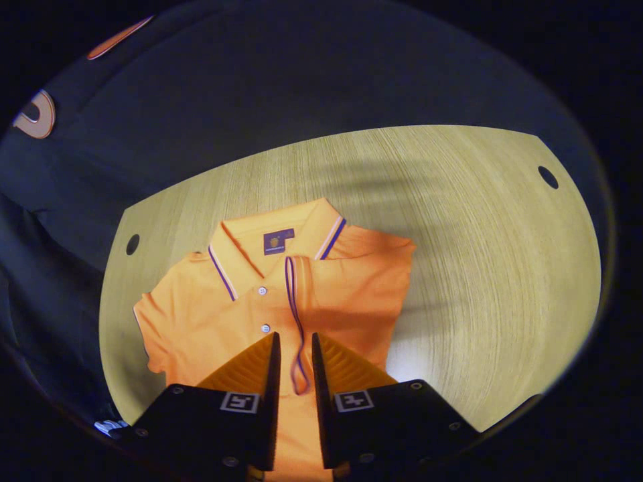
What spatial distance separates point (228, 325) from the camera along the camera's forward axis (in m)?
0.201

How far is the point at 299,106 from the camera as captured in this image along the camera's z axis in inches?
9.47

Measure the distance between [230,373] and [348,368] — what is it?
0.208 ft

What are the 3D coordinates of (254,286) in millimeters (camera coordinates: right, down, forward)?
(-70, 55, 216)

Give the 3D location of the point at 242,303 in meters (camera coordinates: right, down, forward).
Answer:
(-0.083, 0.077, 0.210)

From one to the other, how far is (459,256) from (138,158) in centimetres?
52.6

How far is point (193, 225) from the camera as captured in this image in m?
0.291

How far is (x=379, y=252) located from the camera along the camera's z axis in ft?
0.698

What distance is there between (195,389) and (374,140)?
0.367 metres

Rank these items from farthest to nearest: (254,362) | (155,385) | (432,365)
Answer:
(155,385) > (432,365) > (254,362)

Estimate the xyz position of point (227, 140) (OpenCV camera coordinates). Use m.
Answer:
(-0.144, -0.186, 0.287)

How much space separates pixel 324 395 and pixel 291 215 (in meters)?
0.215

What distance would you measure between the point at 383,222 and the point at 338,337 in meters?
0.143

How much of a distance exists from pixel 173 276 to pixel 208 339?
0.410 feet

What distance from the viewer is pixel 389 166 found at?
266mm

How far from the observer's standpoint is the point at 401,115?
259mm

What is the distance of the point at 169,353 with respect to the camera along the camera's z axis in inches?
7.72

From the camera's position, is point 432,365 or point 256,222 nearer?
point 432,365

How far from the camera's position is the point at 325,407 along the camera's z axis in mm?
63

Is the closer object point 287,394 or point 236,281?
point 287,394

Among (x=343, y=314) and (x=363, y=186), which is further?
(x=363, y=186)

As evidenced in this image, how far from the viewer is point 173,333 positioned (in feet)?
0.687

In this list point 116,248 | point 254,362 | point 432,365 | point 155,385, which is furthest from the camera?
point 116,248
